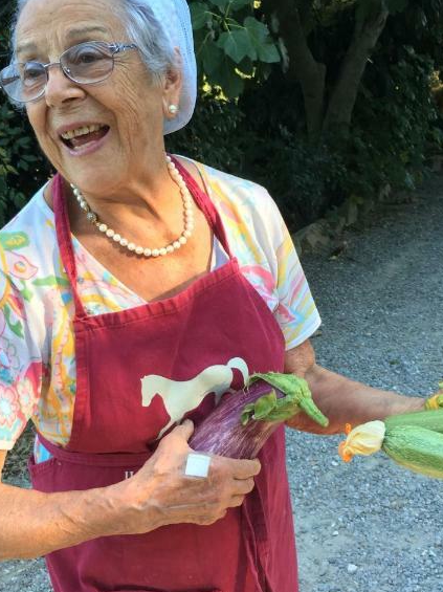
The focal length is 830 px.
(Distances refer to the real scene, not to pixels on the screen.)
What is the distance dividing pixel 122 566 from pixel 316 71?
26.7ft

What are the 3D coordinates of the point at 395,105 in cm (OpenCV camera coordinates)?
(205, -224, 982)

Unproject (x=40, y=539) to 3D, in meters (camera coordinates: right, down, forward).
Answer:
(-0.32, 0.43, 1.47)

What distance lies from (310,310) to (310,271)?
636 centimetres

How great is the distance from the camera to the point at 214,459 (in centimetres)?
150

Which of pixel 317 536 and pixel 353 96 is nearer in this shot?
pixel 317 536

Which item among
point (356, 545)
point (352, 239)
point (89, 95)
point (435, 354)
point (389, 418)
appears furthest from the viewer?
point (352, 239)

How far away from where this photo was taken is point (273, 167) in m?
8.90

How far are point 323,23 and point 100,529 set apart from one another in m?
9.19

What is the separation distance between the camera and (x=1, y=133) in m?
4.92

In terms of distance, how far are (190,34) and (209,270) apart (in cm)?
49

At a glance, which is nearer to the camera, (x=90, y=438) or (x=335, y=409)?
(x=90, y=438)

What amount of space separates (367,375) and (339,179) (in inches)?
148

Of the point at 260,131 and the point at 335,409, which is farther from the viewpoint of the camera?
the point at 260,131

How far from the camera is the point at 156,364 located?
1.59 m

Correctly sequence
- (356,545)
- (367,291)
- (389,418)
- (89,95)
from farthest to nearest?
(367,291)
(356,545)
(389,418)
(89,95)

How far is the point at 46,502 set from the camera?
4.89 feet

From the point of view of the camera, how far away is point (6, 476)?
4.95 meters

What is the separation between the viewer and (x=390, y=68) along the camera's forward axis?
32.9ft

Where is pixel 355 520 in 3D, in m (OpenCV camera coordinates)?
(0.70, 1.17, 4.33)

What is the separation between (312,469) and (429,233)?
17.0 ft

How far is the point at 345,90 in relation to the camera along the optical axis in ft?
30.8

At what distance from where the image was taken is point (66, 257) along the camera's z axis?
1.56m
